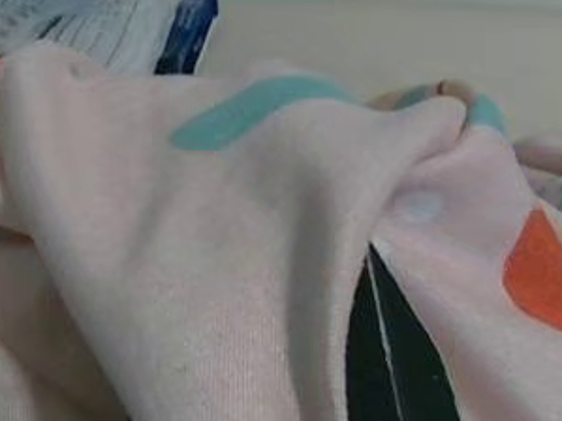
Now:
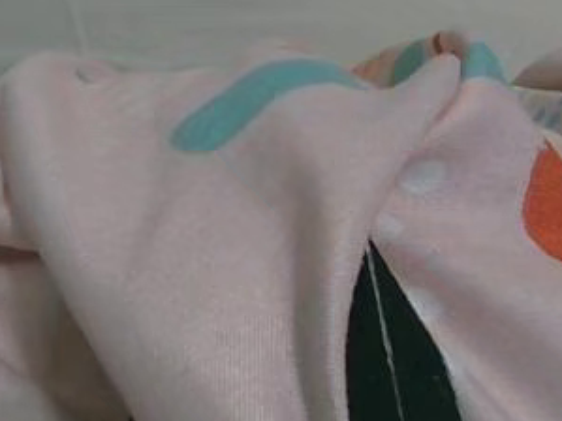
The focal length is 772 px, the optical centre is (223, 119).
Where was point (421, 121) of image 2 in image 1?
moved
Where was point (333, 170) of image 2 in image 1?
moved
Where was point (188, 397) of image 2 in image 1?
moved
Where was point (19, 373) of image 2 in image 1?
moved
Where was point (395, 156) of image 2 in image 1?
moved
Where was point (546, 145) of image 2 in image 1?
moved
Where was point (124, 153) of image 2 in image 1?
moved
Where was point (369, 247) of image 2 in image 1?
on the gripper
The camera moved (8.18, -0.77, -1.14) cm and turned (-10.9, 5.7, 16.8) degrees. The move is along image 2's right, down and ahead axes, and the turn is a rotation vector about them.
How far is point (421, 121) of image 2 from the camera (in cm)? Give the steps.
Same point in image 1: it moved, so can't triangulate
Estimated depth ≈ 10.7 cm
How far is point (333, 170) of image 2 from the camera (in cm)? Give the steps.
Same point in image 1: it moved, so can't triangulate
Estimated depth ≈ 9.3 cm
